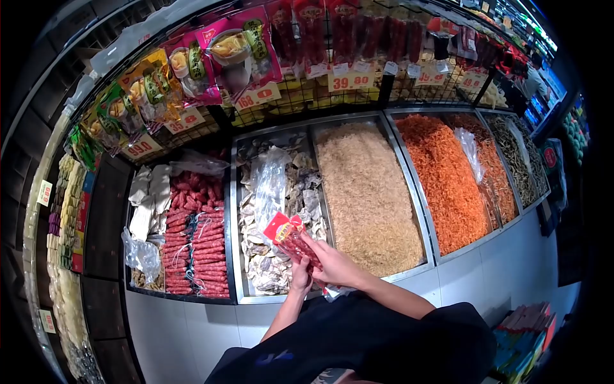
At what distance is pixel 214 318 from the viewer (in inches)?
59.10

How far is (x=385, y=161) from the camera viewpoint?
71.0 centimetres

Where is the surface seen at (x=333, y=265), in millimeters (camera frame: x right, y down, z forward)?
(83, 161, 409)

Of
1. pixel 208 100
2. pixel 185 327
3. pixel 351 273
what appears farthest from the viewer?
pixel 185 327

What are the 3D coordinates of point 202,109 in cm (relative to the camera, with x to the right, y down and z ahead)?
(-47.5, -42.7, 85.8)

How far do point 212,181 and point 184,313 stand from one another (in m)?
1.76

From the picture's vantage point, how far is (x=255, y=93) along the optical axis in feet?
2.51

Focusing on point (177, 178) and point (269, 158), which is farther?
point (177, 178)

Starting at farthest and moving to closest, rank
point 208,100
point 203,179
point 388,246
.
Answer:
point 203,179, point 388,246, point 208,100

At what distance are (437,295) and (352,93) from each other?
180.2 centimetres

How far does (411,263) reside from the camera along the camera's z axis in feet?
2.10

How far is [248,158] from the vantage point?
0.86m

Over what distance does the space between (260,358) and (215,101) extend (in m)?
0.60

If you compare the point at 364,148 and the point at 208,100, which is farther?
the point at 364,148

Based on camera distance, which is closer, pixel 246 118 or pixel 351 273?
pixel 351 273

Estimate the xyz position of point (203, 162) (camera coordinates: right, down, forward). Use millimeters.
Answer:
(-448, -152, 877)

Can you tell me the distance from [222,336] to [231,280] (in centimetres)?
133.3

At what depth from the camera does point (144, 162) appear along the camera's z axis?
1035 millimetres

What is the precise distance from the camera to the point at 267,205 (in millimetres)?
652

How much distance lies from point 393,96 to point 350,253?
923 millimetres

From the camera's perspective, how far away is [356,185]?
0.71m

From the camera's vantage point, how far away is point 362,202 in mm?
699

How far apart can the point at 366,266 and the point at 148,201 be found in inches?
45.51
